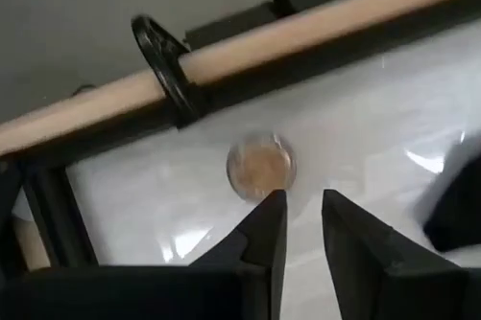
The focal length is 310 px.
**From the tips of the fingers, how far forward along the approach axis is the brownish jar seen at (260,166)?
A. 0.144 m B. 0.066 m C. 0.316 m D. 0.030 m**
B. 0.066 m

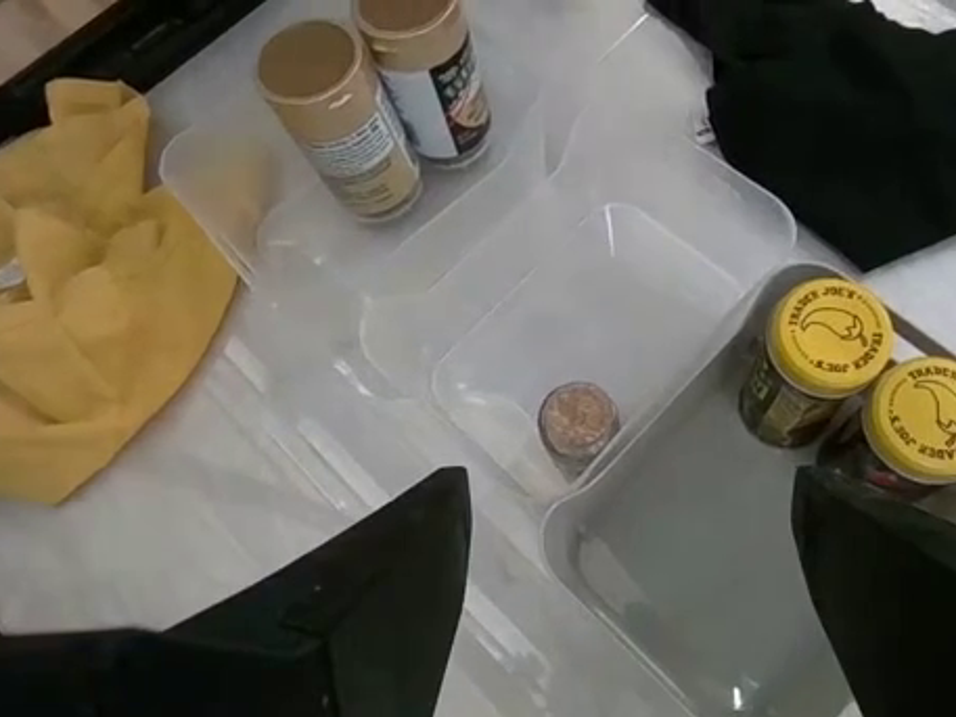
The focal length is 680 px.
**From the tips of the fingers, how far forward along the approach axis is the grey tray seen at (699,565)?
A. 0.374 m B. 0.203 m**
B. 0.203 m

